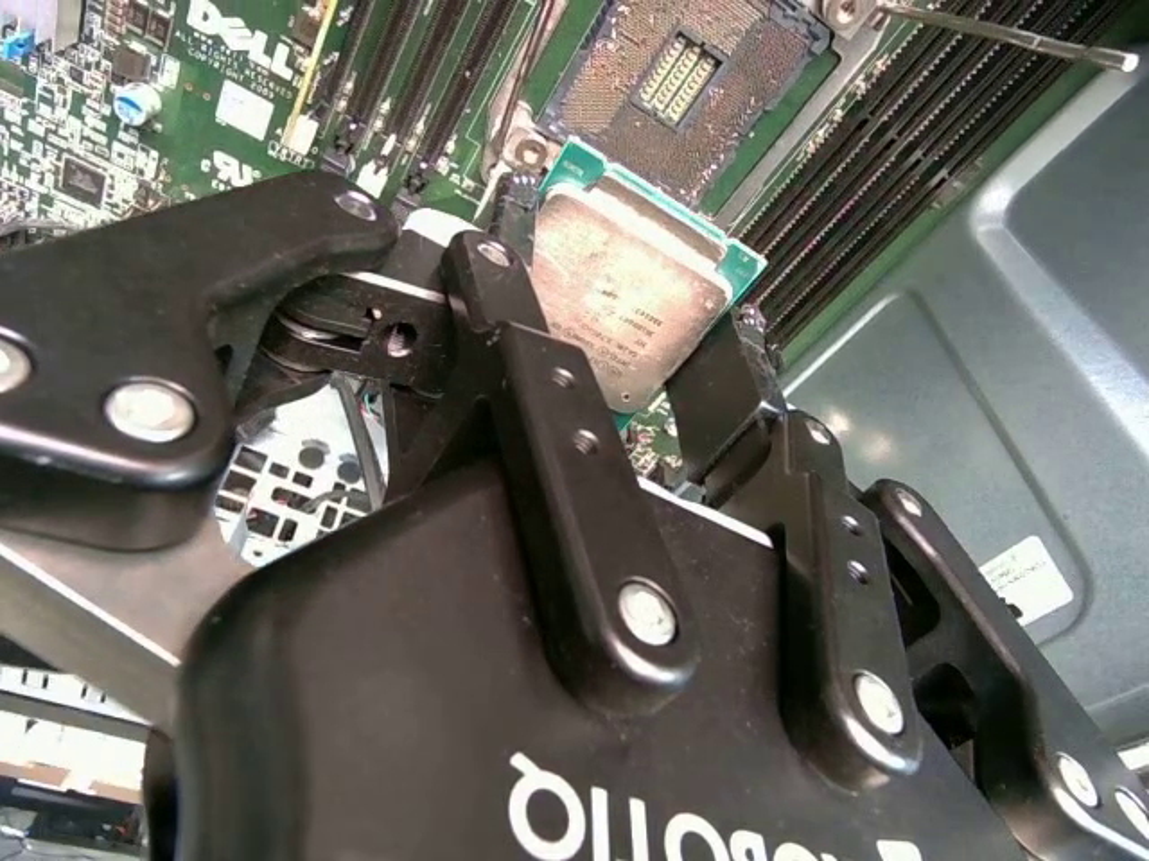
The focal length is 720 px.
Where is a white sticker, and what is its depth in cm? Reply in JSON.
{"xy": [1024, 574], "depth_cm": 14.9}
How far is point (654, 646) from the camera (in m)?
0.065
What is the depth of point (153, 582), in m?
0.062
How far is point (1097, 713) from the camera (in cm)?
12.5
